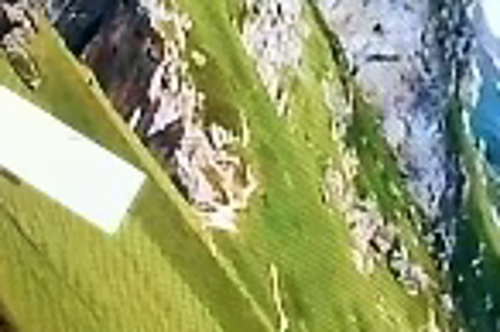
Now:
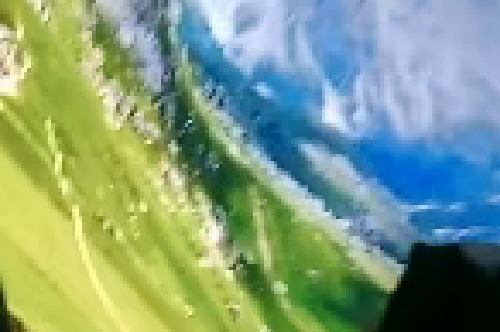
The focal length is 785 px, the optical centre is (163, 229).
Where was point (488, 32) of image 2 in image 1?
out of view
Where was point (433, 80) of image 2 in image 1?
out of view
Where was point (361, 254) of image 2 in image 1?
out of view
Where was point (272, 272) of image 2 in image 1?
out of view
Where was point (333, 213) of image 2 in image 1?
out of view
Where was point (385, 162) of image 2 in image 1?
out of view
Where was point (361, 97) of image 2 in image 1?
out of view
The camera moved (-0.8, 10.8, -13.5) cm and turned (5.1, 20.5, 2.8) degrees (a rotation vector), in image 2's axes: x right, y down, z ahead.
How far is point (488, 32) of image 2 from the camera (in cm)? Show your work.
In image 1: out of view, so can't triangulate
Estimated depth ≈ 52.3 cm
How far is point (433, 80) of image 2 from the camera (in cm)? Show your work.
In image 1: out of view, so can't triangulate
Estimated depth ≈ 51.8 cm
